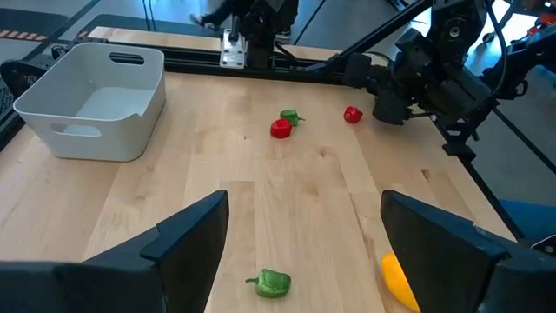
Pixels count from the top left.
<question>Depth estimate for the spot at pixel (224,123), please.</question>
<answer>49.3 cm</answer>
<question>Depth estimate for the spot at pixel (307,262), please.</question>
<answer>33.4 cm</answer>
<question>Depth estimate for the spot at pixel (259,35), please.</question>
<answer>53.7 cm</answer>
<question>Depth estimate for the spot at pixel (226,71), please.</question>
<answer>59.2 cm</answer>
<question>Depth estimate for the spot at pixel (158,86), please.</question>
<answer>44.9 cm</answer>
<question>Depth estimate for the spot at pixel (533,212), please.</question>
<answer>79.2 cm</answer>
